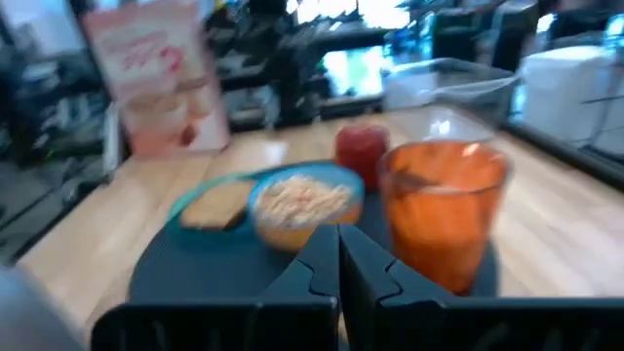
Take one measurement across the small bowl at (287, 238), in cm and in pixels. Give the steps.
Real size: about 12.5 cm
Edges: (254, 228), (358, 176)
Size in pixels = sqrt((358 - 254)^2 + (228 - 176)^2) = 116 px
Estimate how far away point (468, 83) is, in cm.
62.8
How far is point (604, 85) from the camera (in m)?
2.133
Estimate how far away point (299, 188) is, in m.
0.342
